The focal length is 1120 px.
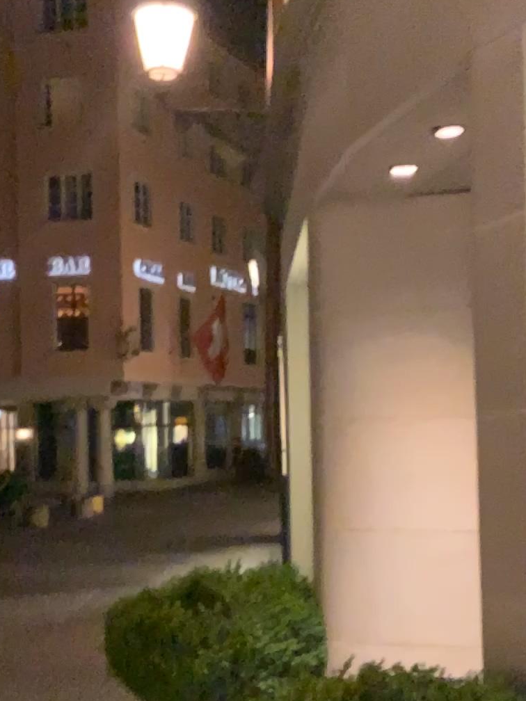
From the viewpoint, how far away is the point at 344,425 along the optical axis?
459 cm

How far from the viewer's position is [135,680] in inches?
179

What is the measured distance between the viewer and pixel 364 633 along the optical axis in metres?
4.50

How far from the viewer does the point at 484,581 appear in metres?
2.57

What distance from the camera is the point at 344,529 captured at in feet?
15.0

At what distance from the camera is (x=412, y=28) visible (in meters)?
3.18

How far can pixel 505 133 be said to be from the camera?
2.70 m

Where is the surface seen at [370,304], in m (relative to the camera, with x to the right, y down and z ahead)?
(0.44, -0.18, 4.59)

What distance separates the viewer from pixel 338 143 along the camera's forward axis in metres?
3.86

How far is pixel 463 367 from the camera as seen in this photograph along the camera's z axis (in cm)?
451
